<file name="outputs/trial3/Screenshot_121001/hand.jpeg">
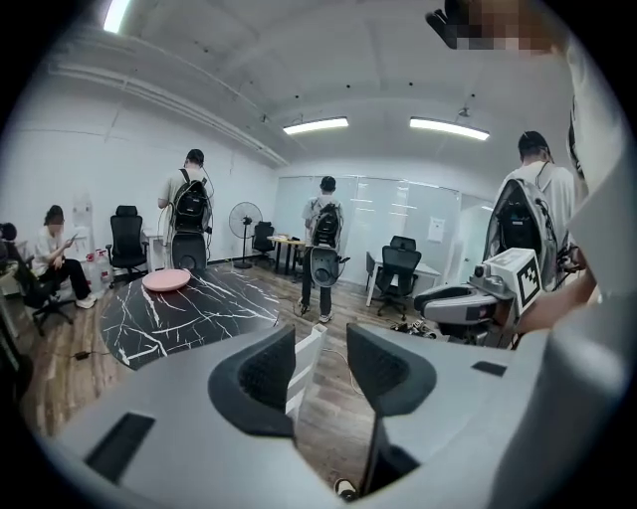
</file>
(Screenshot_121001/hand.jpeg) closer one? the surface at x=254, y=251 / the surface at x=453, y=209 The surface at x=453, y=209
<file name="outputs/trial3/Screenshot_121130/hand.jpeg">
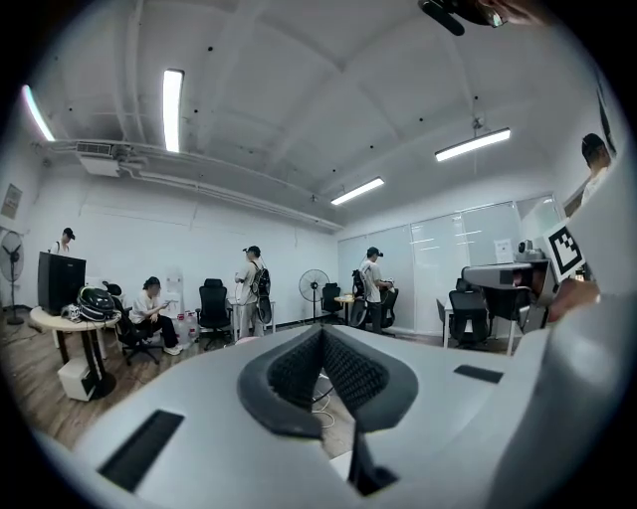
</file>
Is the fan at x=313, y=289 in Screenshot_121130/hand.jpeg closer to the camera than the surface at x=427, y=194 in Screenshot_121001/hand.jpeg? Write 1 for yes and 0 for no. 0
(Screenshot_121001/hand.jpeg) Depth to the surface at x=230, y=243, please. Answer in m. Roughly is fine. 3.1 m
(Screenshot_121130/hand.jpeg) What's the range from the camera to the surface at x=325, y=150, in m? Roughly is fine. 2.7 m
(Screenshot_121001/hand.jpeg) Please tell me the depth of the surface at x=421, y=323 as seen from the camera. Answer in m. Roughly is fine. 1.5 m
